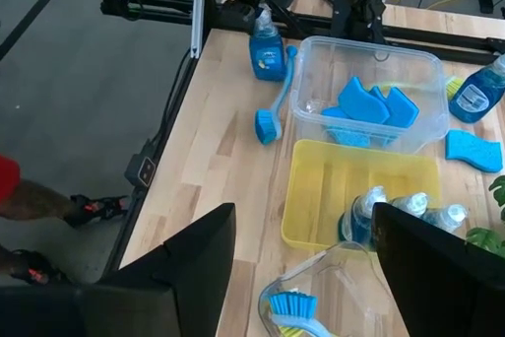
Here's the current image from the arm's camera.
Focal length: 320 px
<question>In the camera image, the blue brush at (267, 115) is present on which side of the sponge at (468, 149): right or left?
(a) left (b) right</question>
<answer>a</answer>
<question>Which way does the blue brush at (267, 115) slide in the picture if it's pulled toward the bottle at (479, 94), left or right?
(a) left (b) right</question>
<answer>b</answer>
<question>Should a centred tool travel towards or away from the left side of the frame to grab the bottle at (479, 94)?
(a) towards (b) away from</question>
<answer>b</answer>
